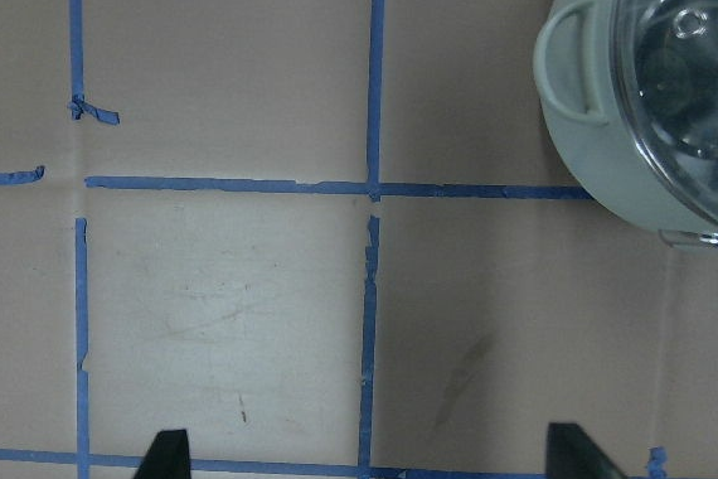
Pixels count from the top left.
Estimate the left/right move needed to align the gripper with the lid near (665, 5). Right 7.3 inches.
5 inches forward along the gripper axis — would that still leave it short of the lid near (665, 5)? Yes.
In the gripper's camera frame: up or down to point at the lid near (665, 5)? Up.
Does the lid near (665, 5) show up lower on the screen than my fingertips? No.
